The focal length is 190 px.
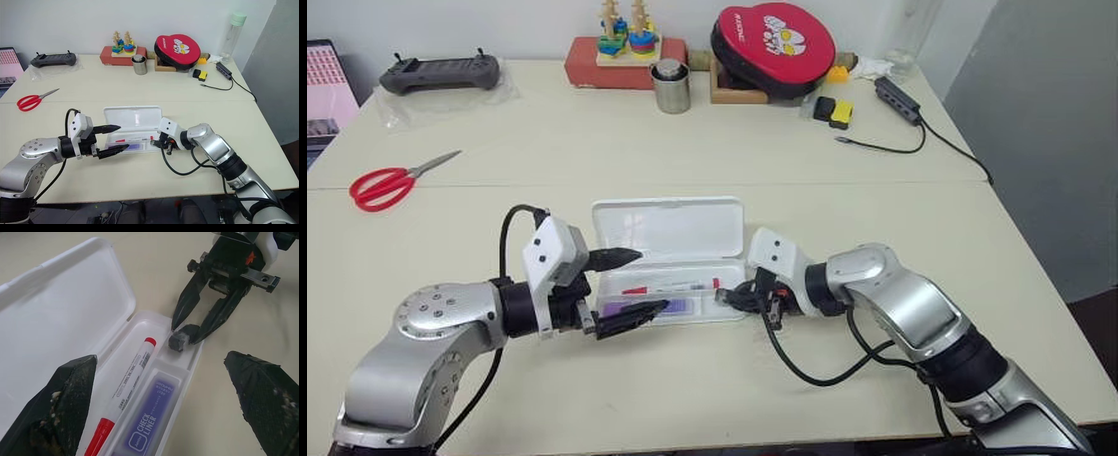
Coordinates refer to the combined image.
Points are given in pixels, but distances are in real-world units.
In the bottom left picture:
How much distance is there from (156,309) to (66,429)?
22.4 cm

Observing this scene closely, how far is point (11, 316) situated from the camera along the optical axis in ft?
0.438

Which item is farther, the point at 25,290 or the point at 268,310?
the point at 268,310

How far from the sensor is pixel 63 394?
0.064m

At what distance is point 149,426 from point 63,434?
0.104 metres

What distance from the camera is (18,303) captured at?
13.6 cm

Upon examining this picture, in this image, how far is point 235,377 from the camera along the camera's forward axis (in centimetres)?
9.4

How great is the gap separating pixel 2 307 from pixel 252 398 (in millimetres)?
156

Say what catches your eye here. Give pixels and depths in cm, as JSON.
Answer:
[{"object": "red marker", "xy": [128, 377], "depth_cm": 18.8}]

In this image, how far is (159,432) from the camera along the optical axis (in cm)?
15.6

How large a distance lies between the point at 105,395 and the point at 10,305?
109 millimetres

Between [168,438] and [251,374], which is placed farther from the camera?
[168,438]

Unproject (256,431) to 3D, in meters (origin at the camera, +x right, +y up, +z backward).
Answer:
(0.043, -0.035, -0.077)

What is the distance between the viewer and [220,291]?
218 mm

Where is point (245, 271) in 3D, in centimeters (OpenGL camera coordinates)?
(8.9, 6.8, -18.2)

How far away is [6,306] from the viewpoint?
13.0 cm

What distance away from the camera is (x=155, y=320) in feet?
0.834

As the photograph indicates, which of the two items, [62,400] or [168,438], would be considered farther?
[168,438]
